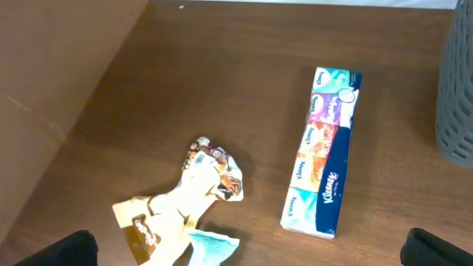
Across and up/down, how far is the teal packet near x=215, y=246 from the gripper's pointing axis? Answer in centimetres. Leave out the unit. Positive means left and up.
(6.5, -24.4)

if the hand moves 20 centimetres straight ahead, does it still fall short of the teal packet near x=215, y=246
Yes.

